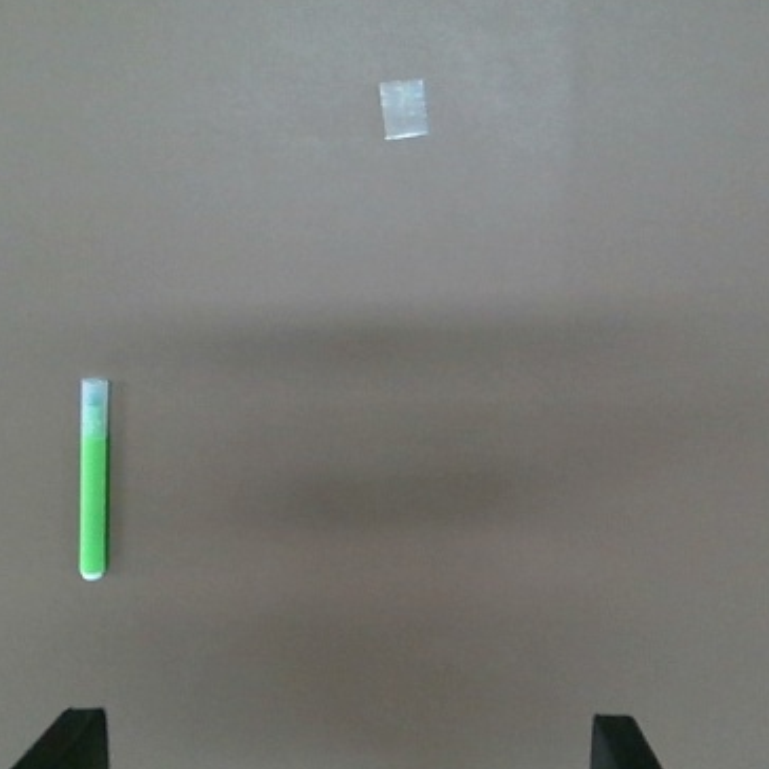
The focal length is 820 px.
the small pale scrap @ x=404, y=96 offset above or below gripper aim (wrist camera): 21 cm up
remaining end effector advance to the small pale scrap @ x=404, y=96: 30 cm
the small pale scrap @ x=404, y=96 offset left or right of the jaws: 1 cm to the right
